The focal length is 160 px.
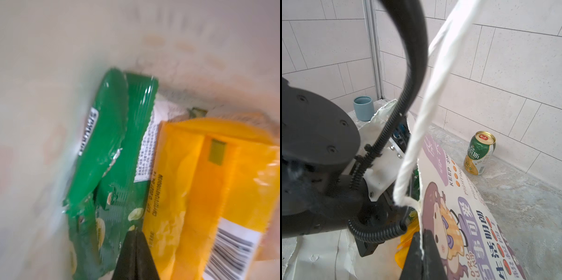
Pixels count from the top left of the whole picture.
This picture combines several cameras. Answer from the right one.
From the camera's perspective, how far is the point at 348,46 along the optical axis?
2.176 ft

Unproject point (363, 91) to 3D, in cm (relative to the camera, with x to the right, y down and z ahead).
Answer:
(-28.7, -21.7, 79.0)

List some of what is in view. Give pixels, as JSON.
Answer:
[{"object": "tall white cartoon-printed paper bag", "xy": [460, 213]}]

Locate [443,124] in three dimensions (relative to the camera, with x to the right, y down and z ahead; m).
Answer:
(0.090, -0.056, 0.668)

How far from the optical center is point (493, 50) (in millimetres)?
443

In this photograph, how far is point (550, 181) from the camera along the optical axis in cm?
47.6

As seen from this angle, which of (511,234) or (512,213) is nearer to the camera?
(511,234)

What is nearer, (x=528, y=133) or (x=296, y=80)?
(x=528, y=133)

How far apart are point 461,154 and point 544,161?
0.242 m

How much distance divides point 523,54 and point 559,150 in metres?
0.260

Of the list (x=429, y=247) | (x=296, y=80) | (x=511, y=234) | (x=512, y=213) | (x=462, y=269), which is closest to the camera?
(x=429, y=247)

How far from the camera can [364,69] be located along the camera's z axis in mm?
750

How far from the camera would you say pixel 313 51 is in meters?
0.584

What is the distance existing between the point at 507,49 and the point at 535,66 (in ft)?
0.266

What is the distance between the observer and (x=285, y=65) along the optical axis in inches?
21.41

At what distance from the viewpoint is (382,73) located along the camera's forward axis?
793mm

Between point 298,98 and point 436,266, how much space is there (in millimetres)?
123

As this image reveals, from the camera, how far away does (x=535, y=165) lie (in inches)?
19.21
